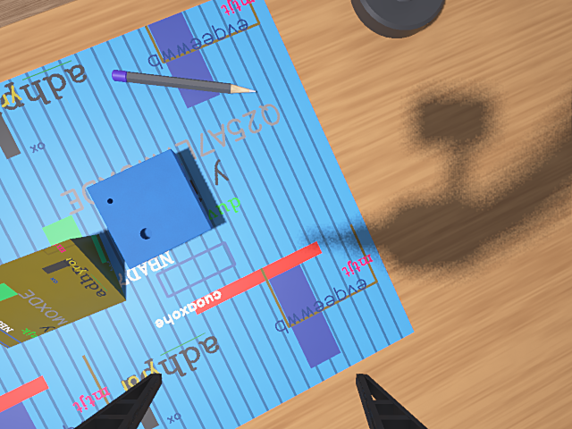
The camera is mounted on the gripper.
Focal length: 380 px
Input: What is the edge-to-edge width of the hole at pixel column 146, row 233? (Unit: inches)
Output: 0.4 in
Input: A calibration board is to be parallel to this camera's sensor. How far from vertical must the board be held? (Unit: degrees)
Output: 82 deg
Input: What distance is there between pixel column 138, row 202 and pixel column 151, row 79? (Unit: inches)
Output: 4.3 in
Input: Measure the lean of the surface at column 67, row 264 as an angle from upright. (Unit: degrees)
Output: 47 deg
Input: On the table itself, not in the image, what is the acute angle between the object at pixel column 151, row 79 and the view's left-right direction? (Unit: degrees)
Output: 4 deg
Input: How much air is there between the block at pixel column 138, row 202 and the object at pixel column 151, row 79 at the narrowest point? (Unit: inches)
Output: 2.3 in
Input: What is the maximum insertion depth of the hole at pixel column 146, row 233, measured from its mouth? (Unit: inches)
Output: 0.3 in
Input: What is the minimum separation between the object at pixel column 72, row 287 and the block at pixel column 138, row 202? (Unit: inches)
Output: 0.7 in
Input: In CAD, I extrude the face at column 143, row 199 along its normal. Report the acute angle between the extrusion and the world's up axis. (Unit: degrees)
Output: 0 deg
